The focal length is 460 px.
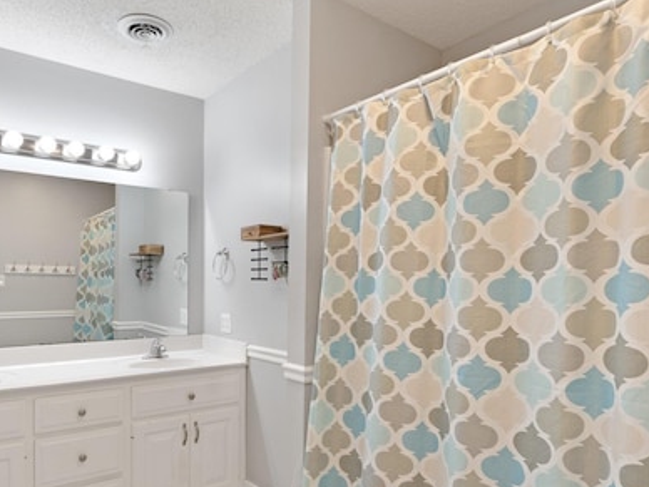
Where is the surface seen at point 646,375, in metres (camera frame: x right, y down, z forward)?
(0.71, 0.30, 1.09)

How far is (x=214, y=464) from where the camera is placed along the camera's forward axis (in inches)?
94.9

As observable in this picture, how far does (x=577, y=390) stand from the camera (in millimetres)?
1237

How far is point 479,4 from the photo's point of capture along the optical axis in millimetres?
2262

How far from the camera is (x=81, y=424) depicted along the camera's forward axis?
1.98m

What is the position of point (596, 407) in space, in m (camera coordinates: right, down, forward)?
(0.67, 0.42, 1.21)

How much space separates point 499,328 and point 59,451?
1.90 metres

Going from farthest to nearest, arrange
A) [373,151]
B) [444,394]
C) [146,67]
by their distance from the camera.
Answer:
[146,67] → [373,151] → [444,394]

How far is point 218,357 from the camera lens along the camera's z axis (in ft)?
8.91

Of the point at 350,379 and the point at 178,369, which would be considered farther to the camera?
the point at 178,369

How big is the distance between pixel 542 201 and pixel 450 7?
4.38 feet

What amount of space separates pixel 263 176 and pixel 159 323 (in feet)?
3.79

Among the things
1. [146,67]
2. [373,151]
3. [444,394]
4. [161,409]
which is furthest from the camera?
[146,67]

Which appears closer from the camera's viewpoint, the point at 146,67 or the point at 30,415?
the point at 30,415

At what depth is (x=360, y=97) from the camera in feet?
7.24

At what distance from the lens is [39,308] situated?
2.41 metres

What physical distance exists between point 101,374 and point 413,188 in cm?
170

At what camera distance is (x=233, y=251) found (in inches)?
110

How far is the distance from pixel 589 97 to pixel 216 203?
2.18 metres

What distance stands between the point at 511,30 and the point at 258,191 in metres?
1.47

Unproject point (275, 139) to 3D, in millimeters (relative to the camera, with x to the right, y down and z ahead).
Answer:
(-281, -557, 2552)

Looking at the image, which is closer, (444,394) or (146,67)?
(444,394)

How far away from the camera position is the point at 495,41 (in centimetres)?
245
